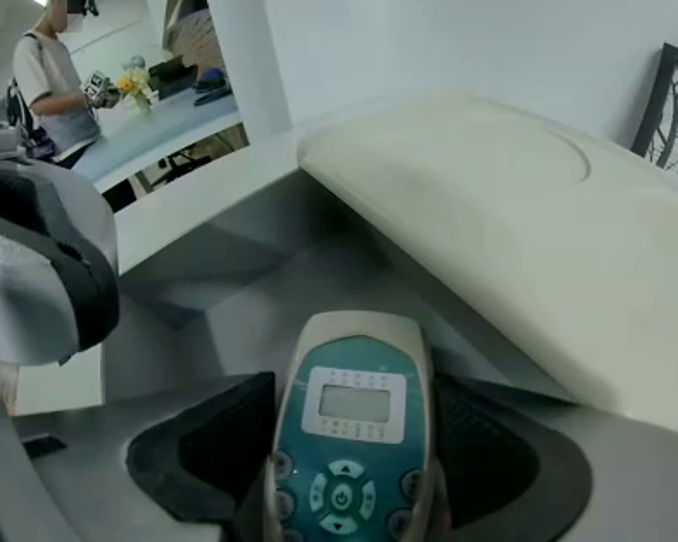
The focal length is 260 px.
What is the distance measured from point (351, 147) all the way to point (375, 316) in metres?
0.083

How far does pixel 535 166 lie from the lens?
0.317ft

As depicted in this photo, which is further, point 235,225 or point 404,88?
point 404,88

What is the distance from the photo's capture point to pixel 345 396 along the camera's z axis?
0.084m

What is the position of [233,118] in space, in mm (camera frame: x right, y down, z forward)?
(-298, -418, 629)

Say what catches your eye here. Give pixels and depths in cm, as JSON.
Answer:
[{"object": "hinged lid", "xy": [540, 258], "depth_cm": 6.8}, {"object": "remote control", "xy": [345, 477], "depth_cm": 7.1}, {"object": "container", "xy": [249, 280], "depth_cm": 16.1}]

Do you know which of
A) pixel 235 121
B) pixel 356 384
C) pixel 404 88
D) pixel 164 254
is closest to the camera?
pixel 356 384

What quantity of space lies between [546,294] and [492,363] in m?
0.059

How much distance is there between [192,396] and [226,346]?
2.91 inches

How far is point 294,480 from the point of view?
73 mm

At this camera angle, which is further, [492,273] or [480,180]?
[480,180]

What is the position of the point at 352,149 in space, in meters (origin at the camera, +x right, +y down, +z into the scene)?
(0.006, -0.060, 0.120)

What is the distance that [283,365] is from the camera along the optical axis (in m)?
0.127

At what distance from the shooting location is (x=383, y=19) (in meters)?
0.312

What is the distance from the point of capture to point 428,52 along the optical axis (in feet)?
0.977

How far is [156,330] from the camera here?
0.133 meters

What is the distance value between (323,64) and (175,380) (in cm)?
42.6

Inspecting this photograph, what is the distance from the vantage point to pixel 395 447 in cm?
7.5
